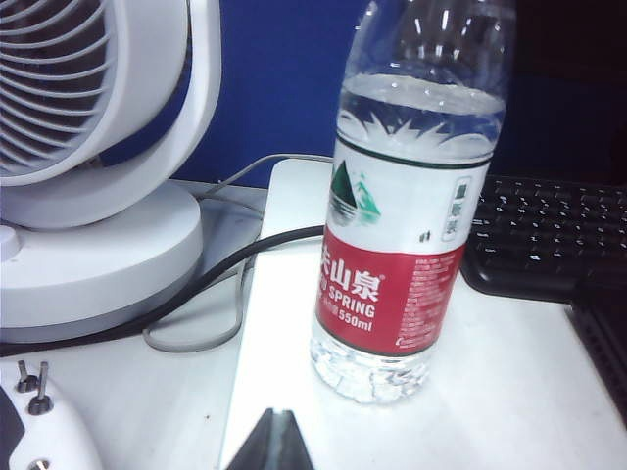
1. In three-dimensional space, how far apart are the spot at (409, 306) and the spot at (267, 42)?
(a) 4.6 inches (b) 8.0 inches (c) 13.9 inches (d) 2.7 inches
(c) 13.9 inches
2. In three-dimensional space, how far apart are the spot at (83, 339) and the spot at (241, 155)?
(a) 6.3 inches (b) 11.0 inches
(b) 11.0 inches
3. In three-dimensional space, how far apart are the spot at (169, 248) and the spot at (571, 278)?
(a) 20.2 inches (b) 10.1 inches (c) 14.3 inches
(b) 10.1 inches
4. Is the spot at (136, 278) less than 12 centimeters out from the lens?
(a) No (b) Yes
(a) No
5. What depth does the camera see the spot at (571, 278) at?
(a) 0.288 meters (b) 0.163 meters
(a) 0.288 meters
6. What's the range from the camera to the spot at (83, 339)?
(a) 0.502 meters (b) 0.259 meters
(b) 0.259 meters
